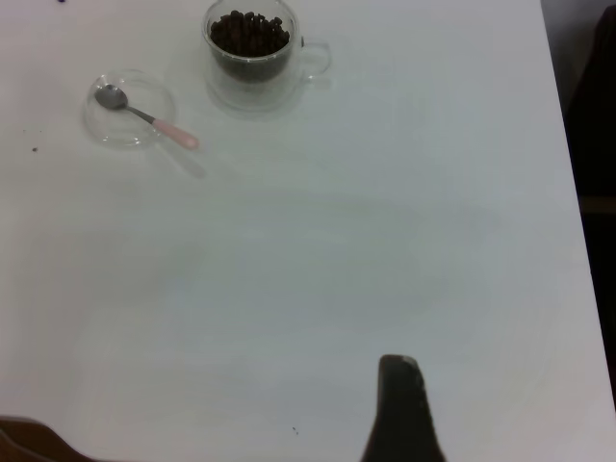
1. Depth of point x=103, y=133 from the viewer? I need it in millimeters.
550
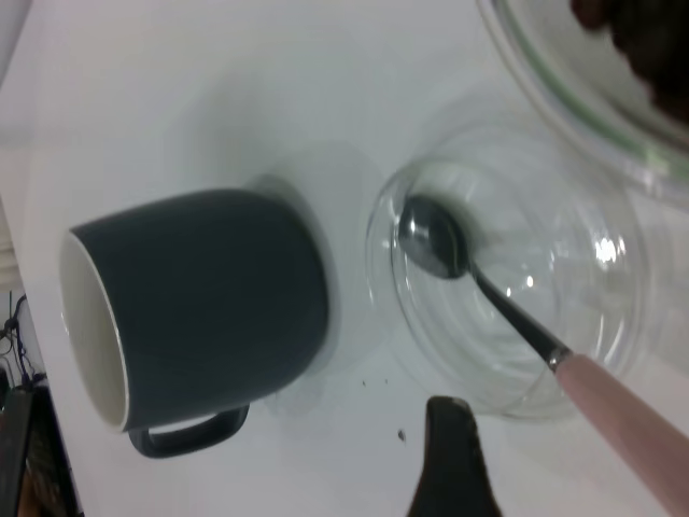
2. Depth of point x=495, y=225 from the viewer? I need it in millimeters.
194
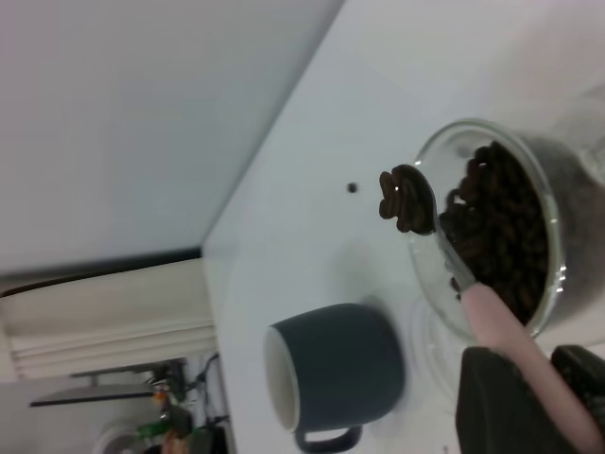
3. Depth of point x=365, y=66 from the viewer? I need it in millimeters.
427
